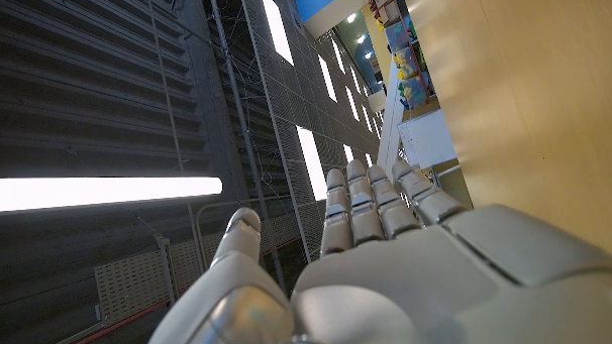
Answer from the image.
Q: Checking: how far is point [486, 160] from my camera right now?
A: Roughly 69.9 centimeters.
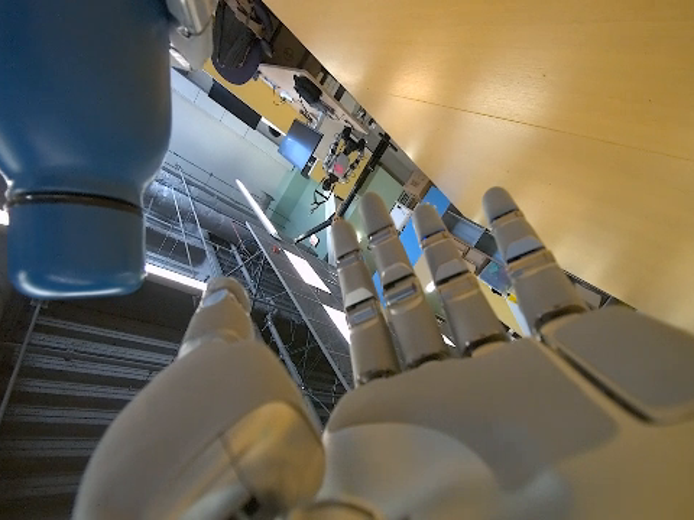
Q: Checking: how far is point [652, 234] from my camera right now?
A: Roughly 59.6 centimeters.
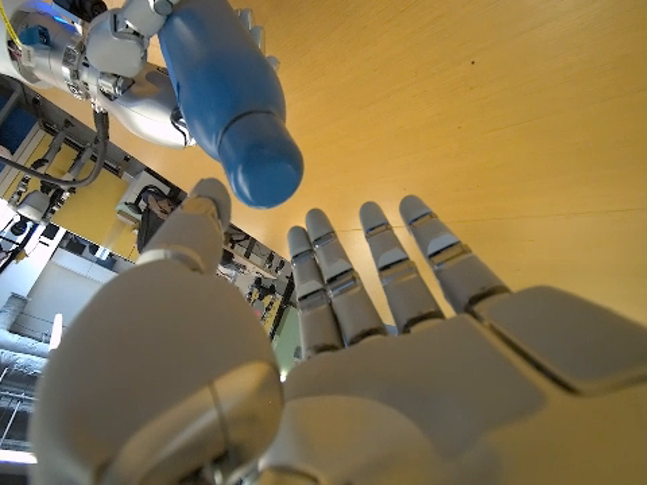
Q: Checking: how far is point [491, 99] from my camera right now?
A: Roughly 38.6 centimeters.
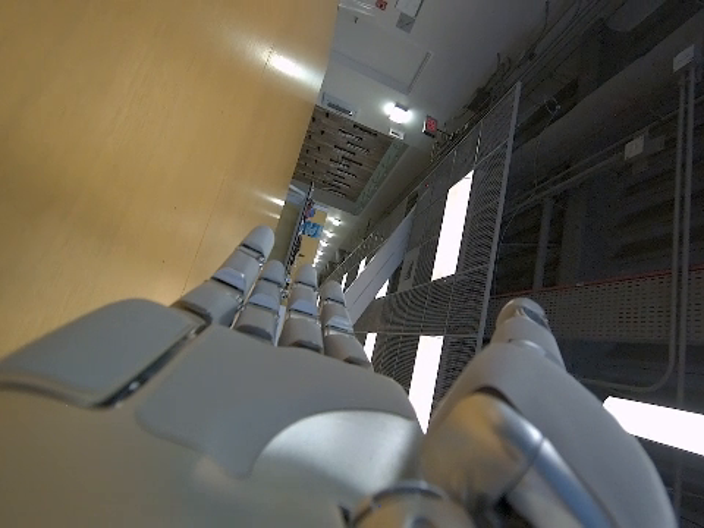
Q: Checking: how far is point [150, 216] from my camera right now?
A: Roughly 27.6 centimeters.
